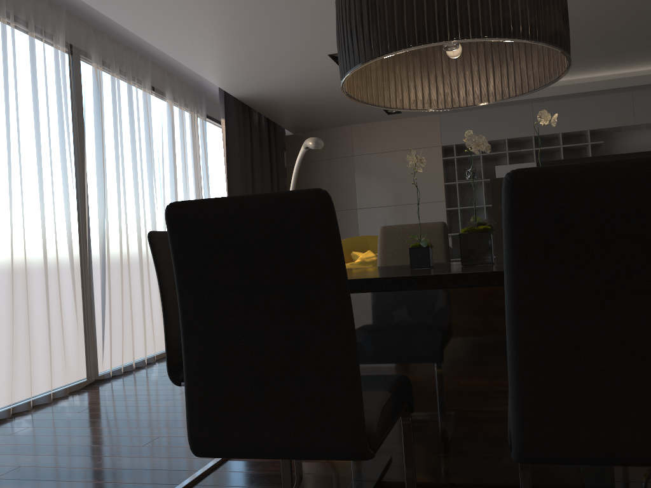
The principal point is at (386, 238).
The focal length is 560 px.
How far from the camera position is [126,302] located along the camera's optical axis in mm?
4491

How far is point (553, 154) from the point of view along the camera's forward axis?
708 cm

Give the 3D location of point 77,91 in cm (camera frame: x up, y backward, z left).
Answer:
(108, -408, 225)

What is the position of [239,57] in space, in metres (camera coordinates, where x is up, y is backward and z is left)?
(1.49, -4.61, 1.21)

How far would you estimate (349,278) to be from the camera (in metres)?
1.57

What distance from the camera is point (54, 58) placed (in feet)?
12.5

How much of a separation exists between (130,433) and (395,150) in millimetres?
5047

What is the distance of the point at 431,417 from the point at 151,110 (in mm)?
4254

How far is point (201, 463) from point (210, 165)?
4393 millimetres

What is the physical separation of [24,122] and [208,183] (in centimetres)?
247

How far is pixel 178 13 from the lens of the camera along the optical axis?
3728mm

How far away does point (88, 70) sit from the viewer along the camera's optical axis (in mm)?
4238

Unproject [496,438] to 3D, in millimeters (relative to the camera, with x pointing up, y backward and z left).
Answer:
(-679, -1902, -371)

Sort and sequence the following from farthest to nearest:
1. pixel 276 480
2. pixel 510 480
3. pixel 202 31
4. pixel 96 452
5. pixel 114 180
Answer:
pixel 114 180, pixel 202 31, pixel 96 452, pixel 276 480, pixel 510 480

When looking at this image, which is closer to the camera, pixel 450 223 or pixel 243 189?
pixel 243 189

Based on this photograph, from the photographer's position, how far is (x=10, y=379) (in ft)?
10.7

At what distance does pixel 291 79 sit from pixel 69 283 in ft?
8.69

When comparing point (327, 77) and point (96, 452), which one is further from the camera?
point (327, 77)

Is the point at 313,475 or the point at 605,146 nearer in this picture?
the point at 313,475

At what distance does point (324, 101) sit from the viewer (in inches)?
240

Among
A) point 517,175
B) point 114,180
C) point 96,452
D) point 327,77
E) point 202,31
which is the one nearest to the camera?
point 517,175

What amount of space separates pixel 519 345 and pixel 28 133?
368cm

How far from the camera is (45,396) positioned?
3538 mm
